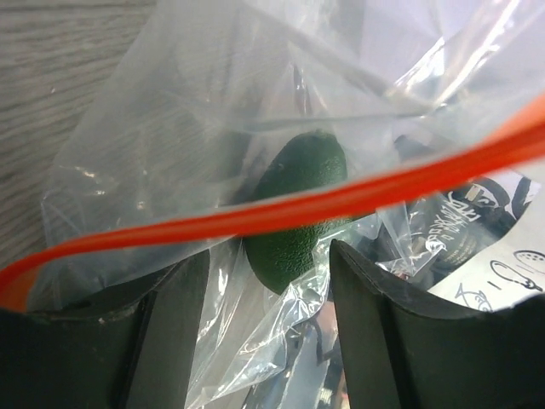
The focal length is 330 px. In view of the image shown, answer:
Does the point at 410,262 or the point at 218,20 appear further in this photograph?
the point at 410,262

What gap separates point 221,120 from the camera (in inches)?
6.10

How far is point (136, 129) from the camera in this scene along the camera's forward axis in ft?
0.346

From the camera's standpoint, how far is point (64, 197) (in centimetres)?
8.5

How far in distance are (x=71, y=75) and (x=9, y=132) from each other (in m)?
0.021

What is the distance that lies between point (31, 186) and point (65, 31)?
37 millimetres

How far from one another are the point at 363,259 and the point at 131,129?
0.087 m

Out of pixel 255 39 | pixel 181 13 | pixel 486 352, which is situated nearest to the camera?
pixel 486 352

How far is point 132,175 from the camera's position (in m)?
0.107

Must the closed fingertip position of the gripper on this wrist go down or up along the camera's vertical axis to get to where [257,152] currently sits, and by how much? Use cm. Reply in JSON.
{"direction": "up", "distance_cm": 4.9}

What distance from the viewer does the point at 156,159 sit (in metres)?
0.116

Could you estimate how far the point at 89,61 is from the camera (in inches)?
3.38

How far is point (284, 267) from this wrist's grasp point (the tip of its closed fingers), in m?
0.020

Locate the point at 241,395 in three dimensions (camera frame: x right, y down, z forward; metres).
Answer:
(-0.023, 0.142, 0.248)

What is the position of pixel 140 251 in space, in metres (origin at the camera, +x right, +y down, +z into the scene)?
(-0.045, 0.016, 0.113)

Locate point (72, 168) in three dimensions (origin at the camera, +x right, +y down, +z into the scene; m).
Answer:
(-0.052, -0.010, 0.086)

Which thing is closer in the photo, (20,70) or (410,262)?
(20,70)

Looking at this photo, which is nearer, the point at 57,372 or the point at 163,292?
the point at 57,372

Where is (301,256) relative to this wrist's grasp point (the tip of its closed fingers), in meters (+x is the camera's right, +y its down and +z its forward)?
(0.016, 0.007, 0.014)

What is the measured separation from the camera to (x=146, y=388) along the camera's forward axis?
77 millimetres

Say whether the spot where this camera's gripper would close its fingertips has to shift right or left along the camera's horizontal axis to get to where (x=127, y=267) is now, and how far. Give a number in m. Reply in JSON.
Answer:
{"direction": "left", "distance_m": 0.045}

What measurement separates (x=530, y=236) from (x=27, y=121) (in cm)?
27.3

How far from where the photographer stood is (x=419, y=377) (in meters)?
0.062

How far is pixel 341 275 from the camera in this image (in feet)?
0.397

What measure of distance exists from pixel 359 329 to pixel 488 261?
0.614 ft

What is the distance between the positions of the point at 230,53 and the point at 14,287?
123mm

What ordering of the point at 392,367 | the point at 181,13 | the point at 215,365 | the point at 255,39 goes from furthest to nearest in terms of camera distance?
the point at 215,365 → the point at 255,39 → the point at 181,13 → the point at 392,367
